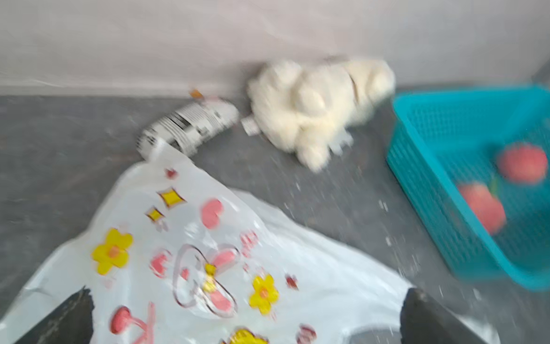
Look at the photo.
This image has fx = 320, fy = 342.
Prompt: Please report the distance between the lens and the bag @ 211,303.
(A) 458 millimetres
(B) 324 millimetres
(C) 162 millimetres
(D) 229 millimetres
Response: B

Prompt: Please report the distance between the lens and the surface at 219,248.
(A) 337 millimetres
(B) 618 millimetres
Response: A

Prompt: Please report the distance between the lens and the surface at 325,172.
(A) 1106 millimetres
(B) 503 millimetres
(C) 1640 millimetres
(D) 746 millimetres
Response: B

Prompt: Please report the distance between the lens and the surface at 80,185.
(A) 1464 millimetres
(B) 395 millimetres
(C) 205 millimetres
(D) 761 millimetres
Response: B

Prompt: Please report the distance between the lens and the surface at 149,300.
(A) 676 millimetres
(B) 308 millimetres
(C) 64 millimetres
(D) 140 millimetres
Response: B

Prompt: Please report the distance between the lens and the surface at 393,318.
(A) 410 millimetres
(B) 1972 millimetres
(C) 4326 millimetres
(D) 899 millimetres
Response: A

